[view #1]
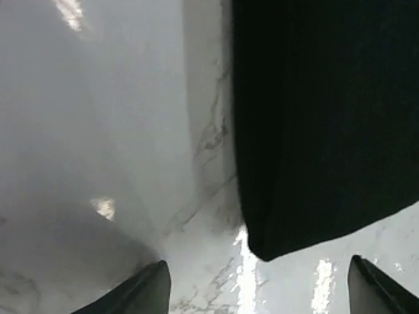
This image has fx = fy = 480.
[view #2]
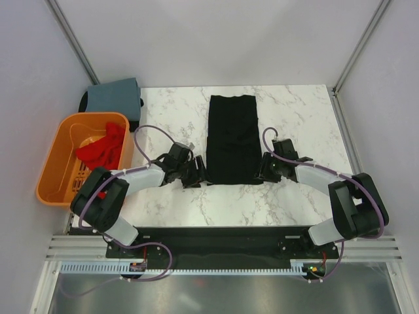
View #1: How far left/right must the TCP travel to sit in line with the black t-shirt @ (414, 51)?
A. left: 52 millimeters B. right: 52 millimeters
B
